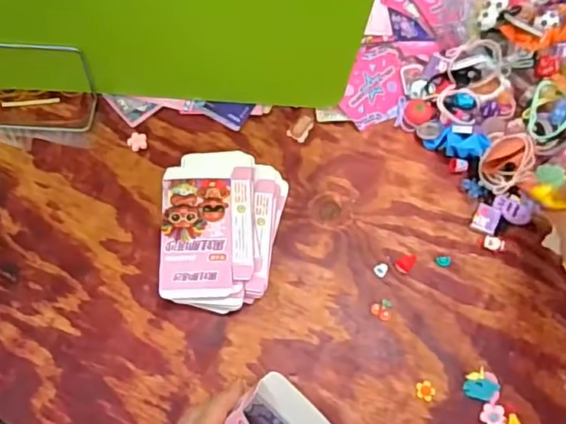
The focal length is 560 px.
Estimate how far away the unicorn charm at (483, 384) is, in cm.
47.2
